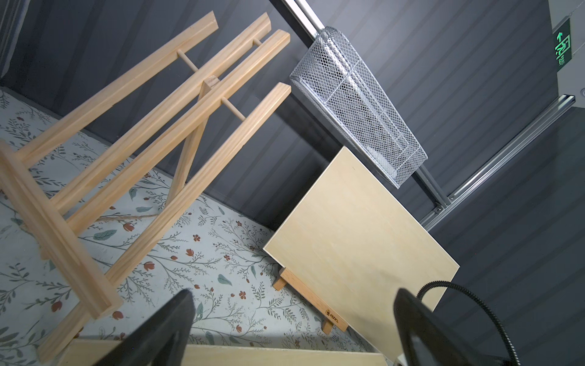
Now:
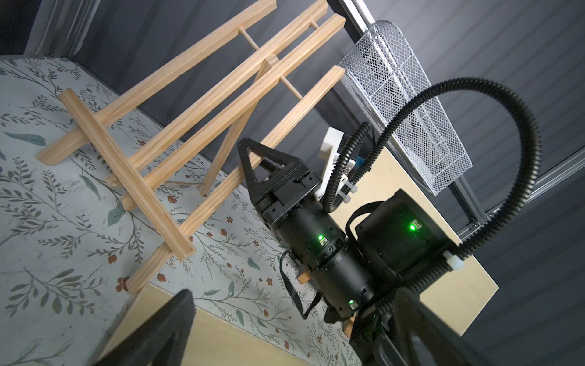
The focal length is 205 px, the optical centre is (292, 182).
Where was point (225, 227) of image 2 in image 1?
[192, 246]
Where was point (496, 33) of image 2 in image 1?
[438, 31]
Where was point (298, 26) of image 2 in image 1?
[239, 45]
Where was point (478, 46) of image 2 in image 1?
[424, 44]
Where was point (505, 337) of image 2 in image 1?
[470, 309]
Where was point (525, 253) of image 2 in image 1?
[483, 230]
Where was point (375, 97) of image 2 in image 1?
[331, 101]
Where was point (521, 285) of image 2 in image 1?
[481, 260]
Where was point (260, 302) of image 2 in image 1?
[232, 319]
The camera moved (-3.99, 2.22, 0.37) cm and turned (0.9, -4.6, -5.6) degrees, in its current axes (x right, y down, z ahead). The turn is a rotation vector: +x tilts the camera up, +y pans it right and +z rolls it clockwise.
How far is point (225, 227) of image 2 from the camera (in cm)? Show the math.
Match in image 1: (192, 246)
Lens distortion: small
With the camera's turn undone = (192, 246) rotated by (-0.9, 4.6, 5.6) degrees = (206, 238)
Shift in x = 206 - 225 = -19 px
Pixels from centre = 206 - 292 = -86 px
Depth = (focal length * move right - pixels from centre * move ahead) / shift = (205 * (-3.99) - (-86) * 0.37) / (-19) = (-817.95 - (-31.82)) / (-19) = -786.13 / (-19) = 41.4 cm
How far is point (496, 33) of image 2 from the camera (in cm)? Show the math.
Match in image 1: (438, 31)
Lens distortion: small, but non-square pixels can throw off triangulation
Estimated depth ≈ 47.5 cm
